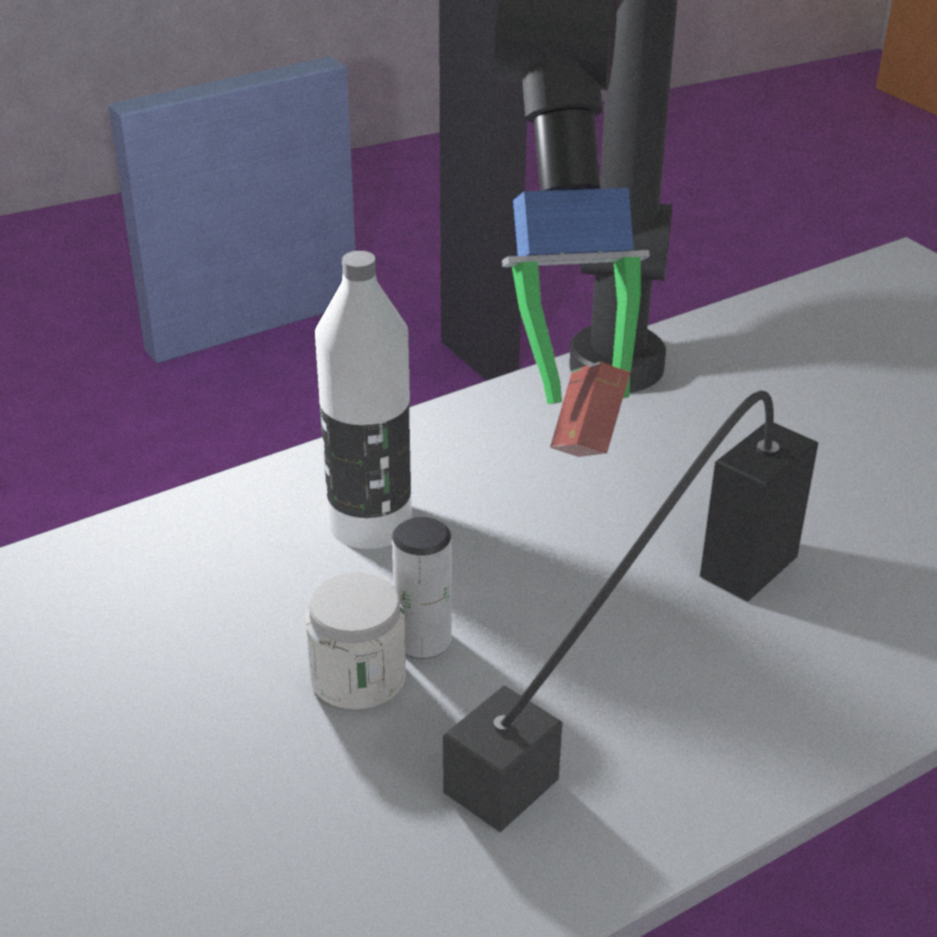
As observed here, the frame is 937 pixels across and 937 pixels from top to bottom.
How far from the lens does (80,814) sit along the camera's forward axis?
3.925ft

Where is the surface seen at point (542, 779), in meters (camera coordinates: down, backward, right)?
(0.259, -1.201, 0.061)

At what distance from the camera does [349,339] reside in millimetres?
1336

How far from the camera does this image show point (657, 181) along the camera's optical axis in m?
1.570

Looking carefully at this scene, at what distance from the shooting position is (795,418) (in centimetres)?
167.1

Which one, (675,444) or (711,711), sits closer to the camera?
(711,711)

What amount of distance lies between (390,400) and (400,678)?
0.877ft

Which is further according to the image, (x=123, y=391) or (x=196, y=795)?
(x=123, y=391)

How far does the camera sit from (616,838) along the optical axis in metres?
1.180

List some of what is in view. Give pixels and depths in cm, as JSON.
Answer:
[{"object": "can", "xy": [423, 584], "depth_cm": 128.7}, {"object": "jar", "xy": [356, 641], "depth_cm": 124.2}]

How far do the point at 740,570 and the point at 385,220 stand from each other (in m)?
2.328

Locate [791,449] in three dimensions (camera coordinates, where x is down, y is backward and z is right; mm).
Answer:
(-18, -1369, 307)

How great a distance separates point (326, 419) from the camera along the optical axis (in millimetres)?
1403

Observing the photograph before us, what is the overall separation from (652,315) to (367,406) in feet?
6.297

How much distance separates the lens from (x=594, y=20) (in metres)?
1.200

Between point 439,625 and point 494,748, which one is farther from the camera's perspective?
point 439,625

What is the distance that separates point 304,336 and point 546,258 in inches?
76.33

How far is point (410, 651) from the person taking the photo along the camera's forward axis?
134.0 centimetres
